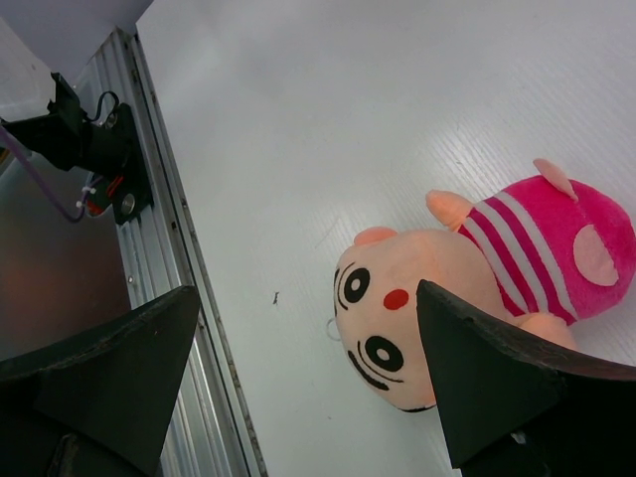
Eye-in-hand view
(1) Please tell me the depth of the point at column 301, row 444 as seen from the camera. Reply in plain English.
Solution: The distance from the camera to the point at column 301, row 444 comes out to 324 millimetres.
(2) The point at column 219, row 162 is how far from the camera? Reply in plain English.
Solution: The range from the camera to the point at column 219, row 162 is 458 millimetres.
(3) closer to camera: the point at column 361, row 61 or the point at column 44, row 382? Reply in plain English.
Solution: Between the point at column 361, row 61 and the point at column 44, row 382, the one closer to the camera is the point at column 44, row 382.
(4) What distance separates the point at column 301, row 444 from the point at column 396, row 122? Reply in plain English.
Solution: The vector from the point at column 301, row 444 to the point at column 396, row 122 has a length of 284 millimetres.
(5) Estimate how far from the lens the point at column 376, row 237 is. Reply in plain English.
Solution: Measured from the camera, the point at column 376, row 237 is 253 millimetres away.
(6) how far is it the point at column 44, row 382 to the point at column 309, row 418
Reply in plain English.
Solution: distance from the point at column 44, row 382 to the point at column 309, row 418 is roughly 289 millimetres
